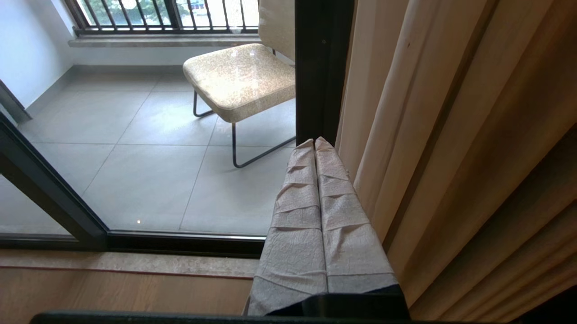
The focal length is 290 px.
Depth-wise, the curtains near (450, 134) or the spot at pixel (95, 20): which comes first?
curtains near (450, 134)
